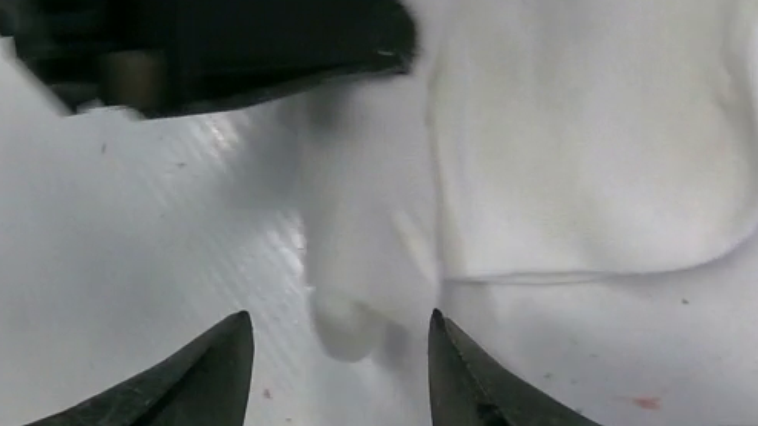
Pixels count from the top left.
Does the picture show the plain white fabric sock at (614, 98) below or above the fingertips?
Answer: above
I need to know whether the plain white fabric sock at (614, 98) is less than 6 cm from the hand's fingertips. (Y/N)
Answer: N
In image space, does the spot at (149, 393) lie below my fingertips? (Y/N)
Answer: Y
